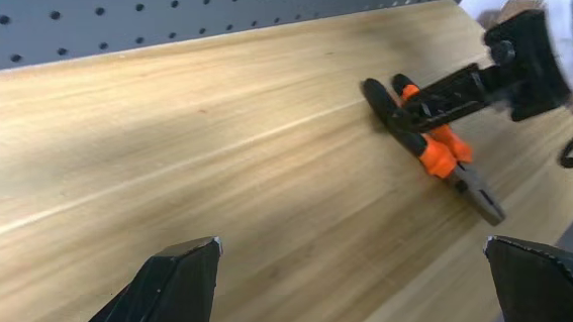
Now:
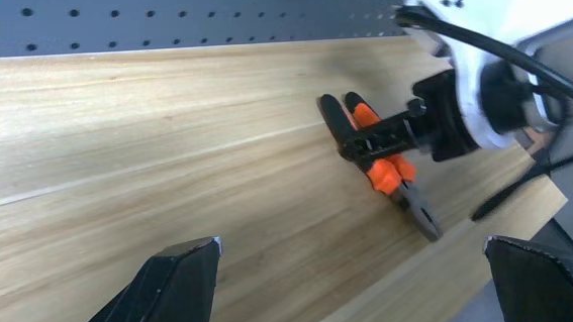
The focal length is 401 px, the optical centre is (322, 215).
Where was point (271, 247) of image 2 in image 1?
[320, 236]
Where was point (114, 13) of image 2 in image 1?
[139, 7]
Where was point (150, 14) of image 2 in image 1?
[174, 5]
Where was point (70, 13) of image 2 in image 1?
[96, 12]
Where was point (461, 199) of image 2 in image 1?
[510, 169]
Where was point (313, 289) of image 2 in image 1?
[367, 276]
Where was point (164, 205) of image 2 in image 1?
[208, 201]
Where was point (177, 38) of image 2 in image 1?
[202, 27]
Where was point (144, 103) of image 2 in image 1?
[177, 98]
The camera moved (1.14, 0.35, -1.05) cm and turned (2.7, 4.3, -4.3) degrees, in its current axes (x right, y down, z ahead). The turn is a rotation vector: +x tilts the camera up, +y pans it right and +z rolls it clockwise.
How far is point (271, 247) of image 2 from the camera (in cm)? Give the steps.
Match in image 1: (320, 236)
Lens distortion: small
Without the rotation = (320, 236) rotated by (-2.7, -4.3, 4.3) degrees = (288, 254)
Parallax in x = 288 - 271 = 17 px
Pixels from centre = 288 - 322 = -34 px
Depth = (focal length * move right - pixels from centre * move ahead) / parallax = (401 * 1.14 - (-34) * (-1.05)) / 17 = (457.14 - 35.7) / 17 = 421.44 / 17 = 24.8 cm
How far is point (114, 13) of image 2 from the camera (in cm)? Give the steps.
Match in image 1: (139, 7)
Lens distortion: small
Without the rotation = (139, 7) rotated by (-2.7, -4.3, 4.3) degrees = (122, 9)
Parallax in x = 122 - 114 = 8 px, too small to triangulate
Depth ≈ 25.7 cm
